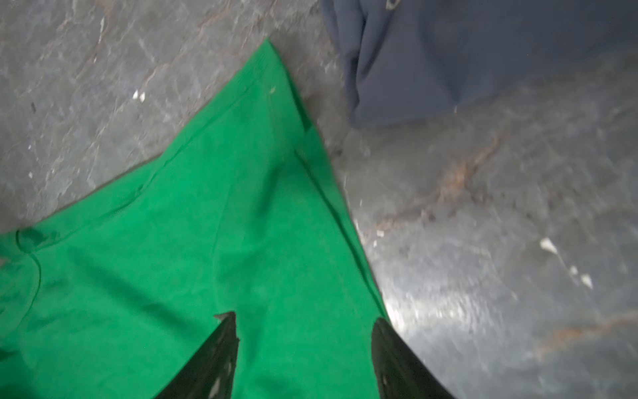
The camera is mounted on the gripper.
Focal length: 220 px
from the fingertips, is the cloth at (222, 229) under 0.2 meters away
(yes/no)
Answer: yes
